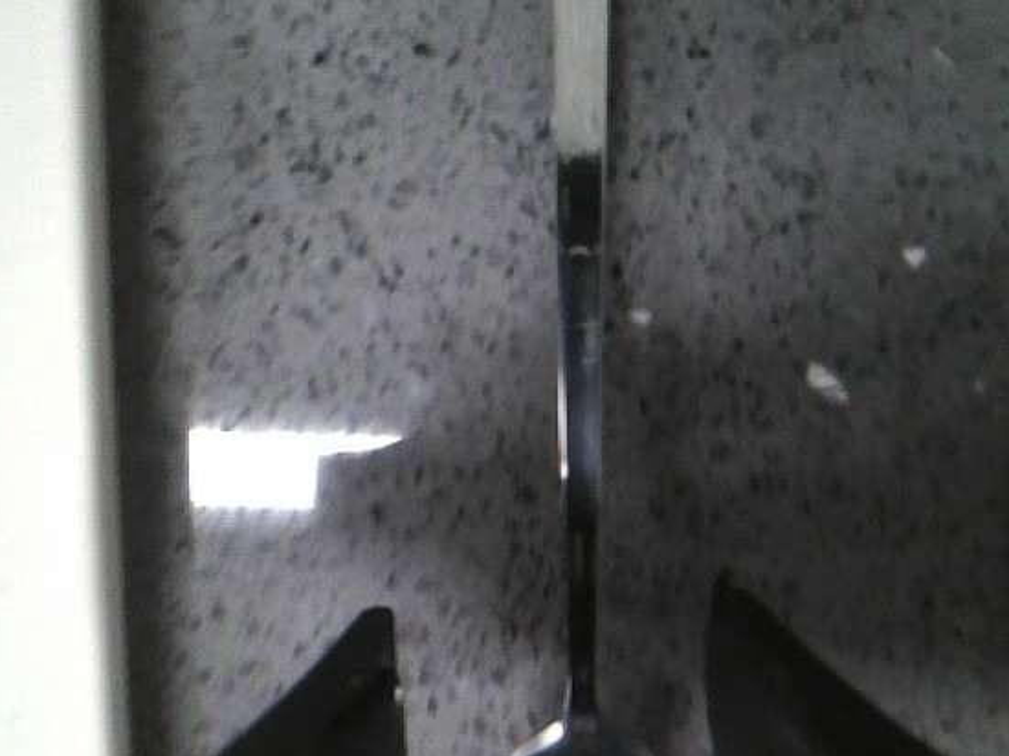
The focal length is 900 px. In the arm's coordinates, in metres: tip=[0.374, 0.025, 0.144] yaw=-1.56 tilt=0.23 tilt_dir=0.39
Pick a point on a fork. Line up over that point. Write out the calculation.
Fork: pixel (580, 553)
Going straight down, the gripper lands at: (573, 589)
Error right in the image: about 0.001 m
Error up in the image: about 0.006 m
Image right, in the arm's axes = (cos(yaw), sin(yaw)) = (cos(-1.56), sin(-1.56)) = (0.011, -1.000)
Image up, in the arm's axes = (-sin(yaw), cos(yaw)) = (1.000, 0.011)
Move = error right * image right + error up * image up = 0.001 * (0.011, -1.000) + 0.006 * (1.000, 0.011) = (0.006, -0.001) m
Target = tip + move = (0.374, 0.025) + (0.006, -0.001) = (0.380, 0.024) m
Distance to move = sqrt(0.006^2 + (-0.001)^2) = 0.006 m
Lined up before the move (within 0.02 m)? 0.006 < 0.02, so yes
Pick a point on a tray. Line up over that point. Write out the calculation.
Tray: pixel (21, 367)
Going straight down, the gripper lands at: (573, 589)
Error right in the image: about -0.089 m
Error up in the image: about 0.038 m
Image right, in the arm's axes = (cos(yaw), sin(yaw)) = (cos(-1.56), sin(-1.56)) = (0.011, -1.000)
Image up, in the arm's axes = (-sin(yaw), cos(yaw)) = (1.000, 0.011)
Move = error right * image right + error up * image up = -0.089 * (0.011, -1.000) + 0.038 * (1.000, 0.011) = (0.037, 0.089) m
Target = tip + move = (0.374, 0.025) + (0.037, 0.089) = (0.411, 0.114) m
Distance to move = sqrt(0.037^2 + 0.089^2) = 0.096 m
Lined up before the move (within 0.02 m)? 0.096 >= 0.02, so no
